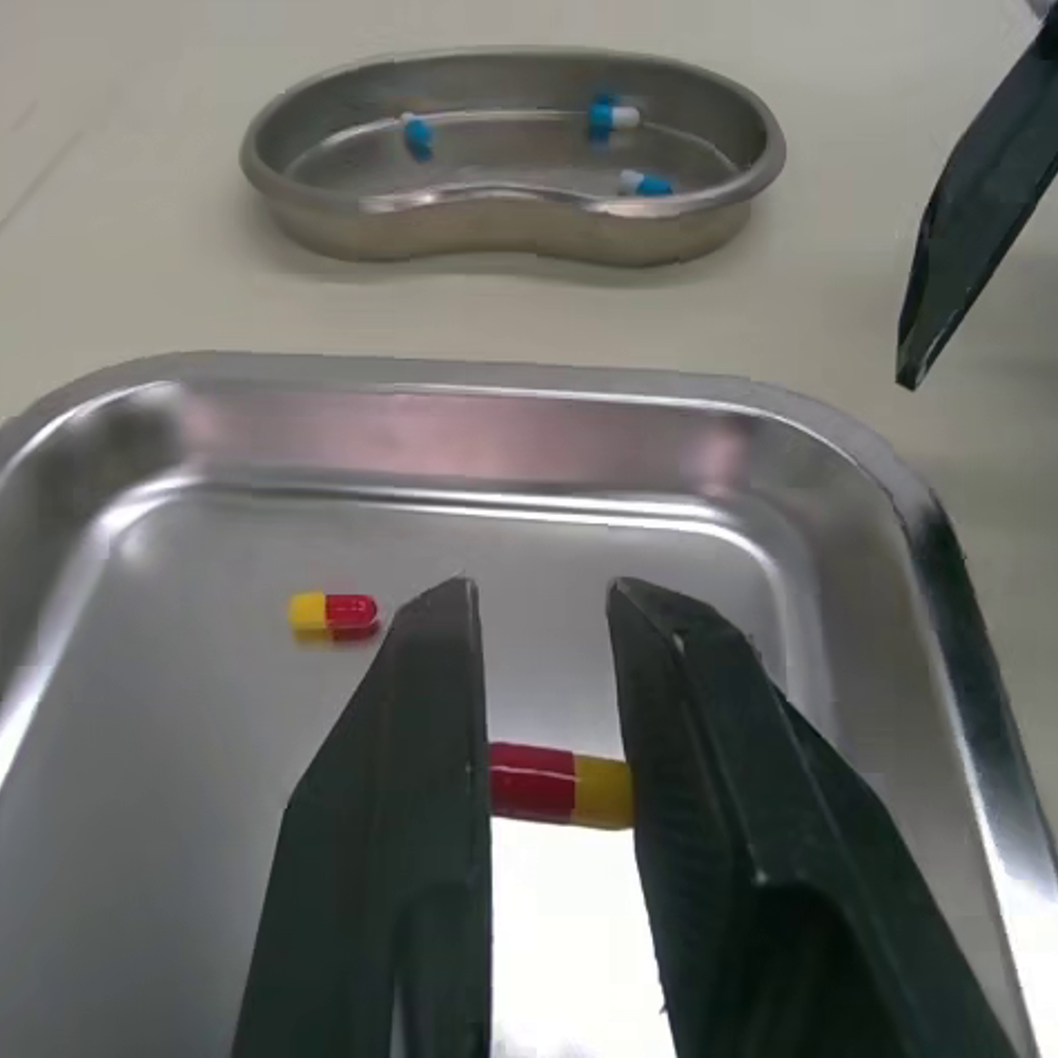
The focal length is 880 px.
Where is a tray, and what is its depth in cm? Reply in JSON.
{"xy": [725, 139], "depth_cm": 30.4}
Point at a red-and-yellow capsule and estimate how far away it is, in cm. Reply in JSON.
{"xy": [537, 780], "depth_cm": 8.6}
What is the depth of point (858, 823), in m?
0.06
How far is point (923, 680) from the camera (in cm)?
15.3
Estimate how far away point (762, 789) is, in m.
0.06
